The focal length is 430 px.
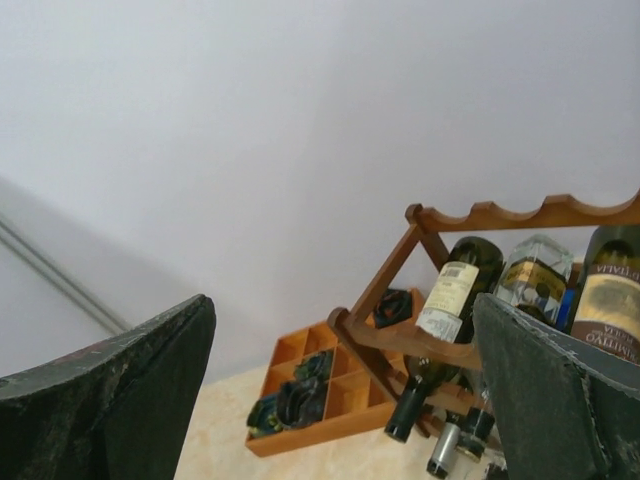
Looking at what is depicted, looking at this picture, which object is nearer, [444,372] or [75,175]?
[444,372]

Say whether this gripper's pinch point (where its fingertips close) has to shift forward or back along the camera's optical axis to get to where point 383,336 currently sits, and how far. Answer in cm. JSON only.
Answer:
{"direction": "forward", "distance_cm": 34.4}

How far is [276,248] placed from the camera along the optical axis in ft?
2.821

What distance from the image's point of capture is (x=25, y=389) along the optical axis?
2.92 inches

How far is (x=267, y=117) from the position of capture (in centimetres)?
71.3

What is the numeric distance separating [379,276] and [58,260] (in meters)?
0.745

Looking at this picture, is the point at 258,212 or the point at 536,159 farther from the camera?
the point at 258,212

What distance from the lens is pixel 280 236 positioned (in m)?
0.842

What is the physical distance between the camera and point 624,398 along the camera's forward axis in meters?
0.064

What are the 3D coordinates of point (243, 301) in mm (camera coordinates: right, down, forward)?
(-164, 133, 955)

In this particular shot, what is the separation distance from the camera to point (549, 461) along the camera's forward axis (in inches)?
3.50

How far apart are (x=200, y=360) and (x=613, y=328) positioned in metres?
0.413

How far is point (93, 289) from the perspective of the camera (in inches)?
39.36

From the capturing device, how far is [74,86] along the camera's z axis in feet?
2.425

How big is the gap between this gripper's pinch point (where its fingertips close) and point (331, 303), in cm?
77.9

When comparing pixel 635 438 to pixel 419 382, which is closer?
pixel 635 438

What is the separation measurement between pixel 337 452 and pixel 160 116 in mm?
631

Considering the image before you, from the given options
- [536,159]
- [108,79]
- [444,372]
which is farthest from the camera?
[108,79]

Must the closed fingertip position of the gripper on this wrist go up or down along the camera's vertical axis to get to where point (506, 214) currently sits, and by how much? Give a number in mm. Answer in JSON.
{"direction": "up", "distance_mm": 54}

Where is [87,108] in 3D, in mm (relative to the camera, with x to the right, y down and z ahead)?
(-389, -221, 758)

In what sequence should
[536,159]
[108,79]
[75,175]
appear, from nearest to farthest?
[536,159] → [108,79] → [75,175]

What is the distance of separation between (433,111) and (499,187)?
0.176 metres

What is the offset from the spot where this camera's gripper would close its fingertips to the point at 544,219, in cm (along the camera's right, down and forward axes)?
(25.6, -4.6, 34.0)

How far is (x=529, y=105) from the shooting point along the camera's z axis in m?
0.628

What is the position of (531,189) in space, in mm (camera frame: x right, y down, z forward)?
(358, -86, 703)

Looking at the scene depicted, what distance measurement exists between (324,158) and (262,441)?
0.509 m

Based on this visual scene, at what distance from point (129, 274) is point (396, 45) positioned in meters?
0.714
